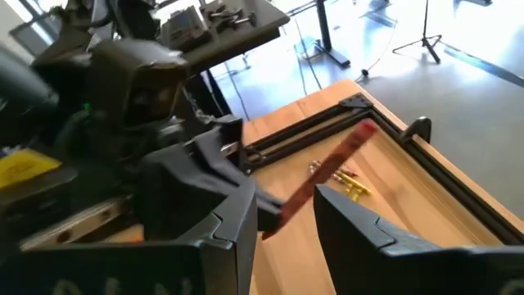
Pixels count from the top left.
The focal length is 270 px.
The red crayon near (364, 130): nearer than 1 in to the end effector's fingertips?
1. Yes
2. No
2.
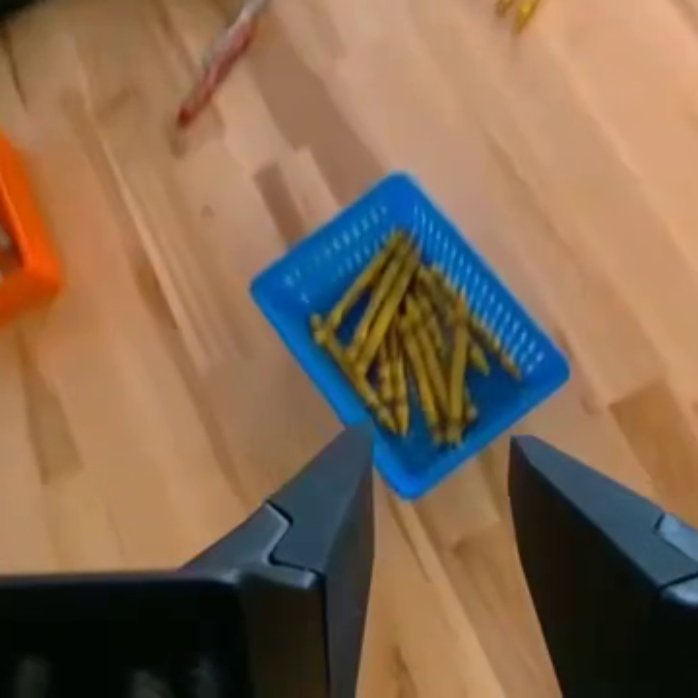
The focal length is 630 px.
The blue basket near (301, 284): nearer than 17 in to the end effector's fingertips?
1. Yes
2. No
1.
